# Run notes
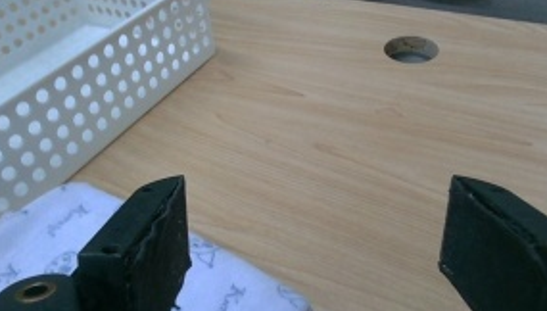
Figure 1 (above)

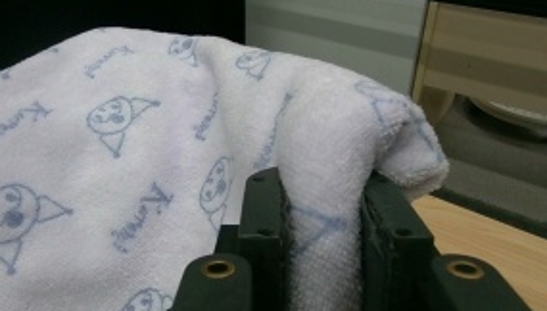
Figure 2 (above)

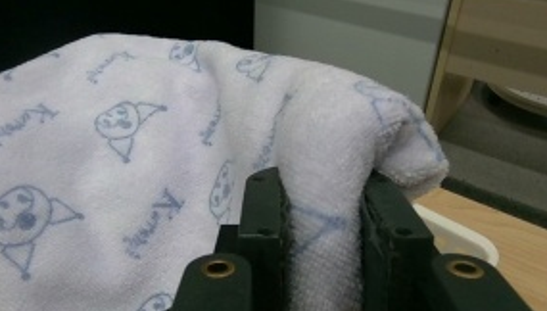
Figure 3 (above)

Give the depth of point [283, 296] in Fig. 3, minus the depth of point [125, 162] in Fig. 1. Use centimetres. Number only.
-24.2
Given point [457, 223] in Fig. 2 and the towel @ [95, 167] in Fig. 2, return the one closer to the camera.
towel @ [95, 167] in Fig. 2
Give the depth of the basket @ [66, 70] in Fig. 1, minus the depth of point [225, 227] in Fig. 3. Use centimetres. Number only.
19.3
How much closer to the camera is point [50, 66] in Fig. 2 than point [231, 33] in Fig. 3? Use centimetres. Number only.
106.6
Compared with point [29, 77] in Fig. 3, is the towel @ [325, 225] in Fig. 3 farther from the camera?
no
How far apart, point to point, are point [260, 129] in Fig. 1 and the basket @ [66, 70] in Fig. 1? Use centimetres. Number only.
14.1
